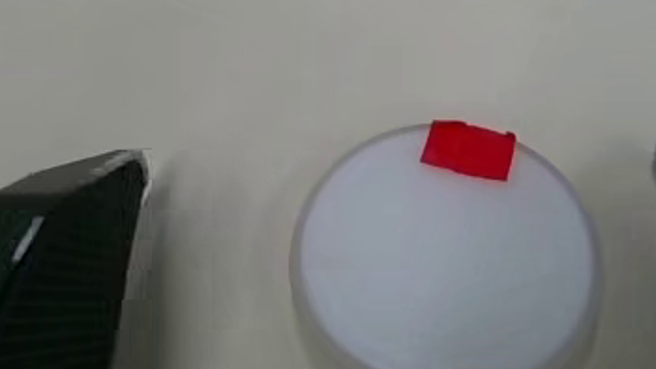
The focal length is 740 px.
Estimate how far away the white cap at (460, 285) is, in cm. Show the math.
Physical span ~ 3.5 cm
Edge pixels: (293, 249), (594, 314)
Span in pixels = sqrt((594 - 293)**2 + (314 - 249)**2) = 308 px
Depth = focal length * physical span / span in pixels = 740 * 3.5 / 308 = 8.4 cm
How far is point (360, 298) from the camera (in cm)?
8.4
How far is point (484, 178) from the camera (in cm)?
9.2
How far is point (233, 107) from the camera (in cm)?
11.6
